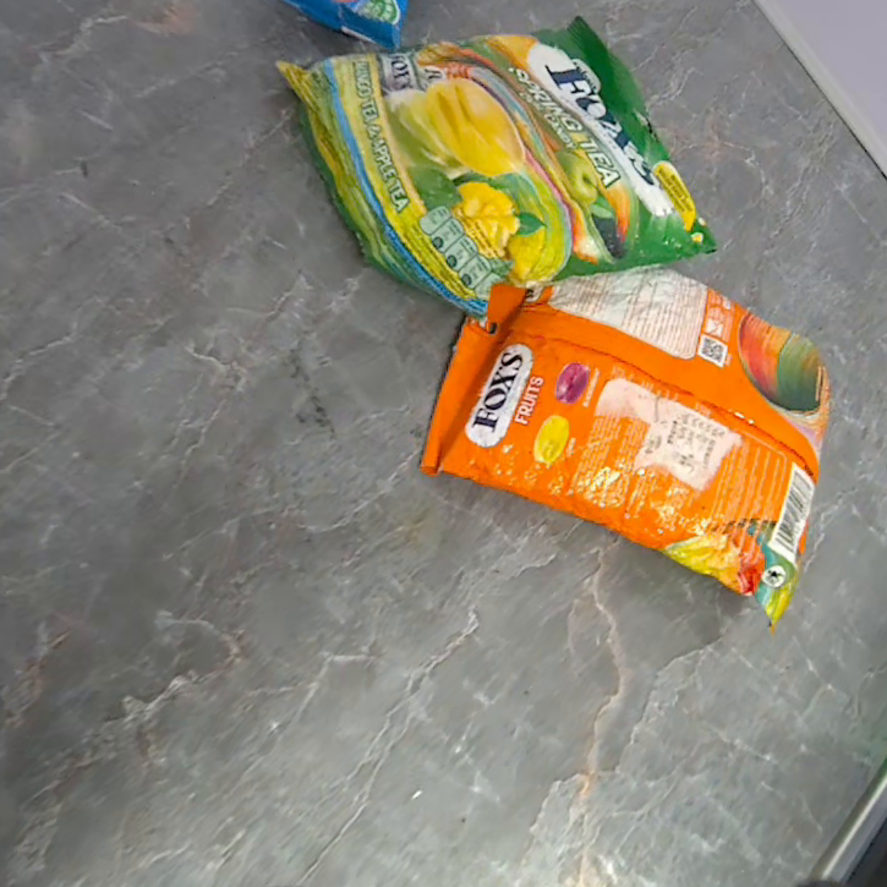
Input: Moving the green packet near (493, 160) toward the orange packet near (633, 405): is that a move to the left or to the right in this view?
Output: Right
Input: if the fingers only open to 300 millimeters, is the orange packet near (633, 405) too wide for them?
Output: No
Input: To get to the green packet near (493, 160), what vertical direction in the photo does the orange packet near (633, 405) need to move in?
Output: Up
